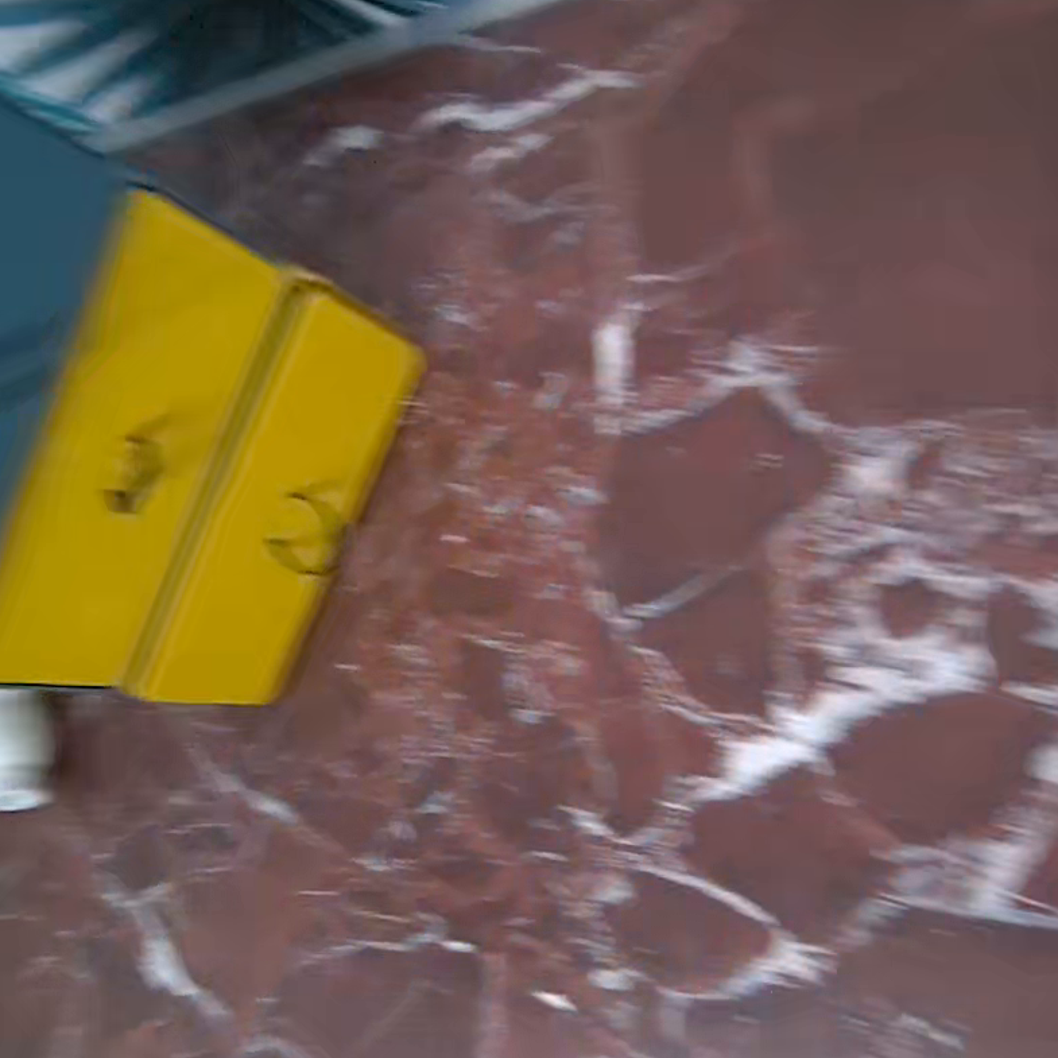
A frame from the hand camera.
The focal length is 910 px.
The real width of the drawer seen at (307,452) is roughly 6.4cm.
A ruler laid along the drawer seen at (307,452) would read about 17.9cm.
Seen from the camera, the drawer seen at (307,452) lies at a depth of 40.5cm.
